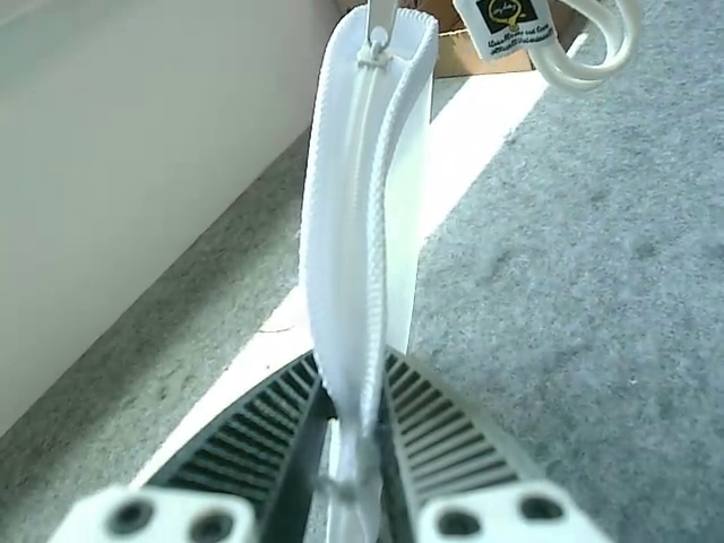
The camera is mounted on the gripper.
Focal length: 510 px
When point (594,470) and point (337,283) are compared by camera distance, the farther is point (594,470).
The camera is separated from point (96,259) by twenty inches.
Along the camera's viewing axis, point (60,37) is eighteen inches out.
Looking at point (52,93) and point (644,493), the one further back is point (52,93).
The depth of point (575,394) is ten inches.
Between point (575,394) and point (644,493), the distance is two inches.
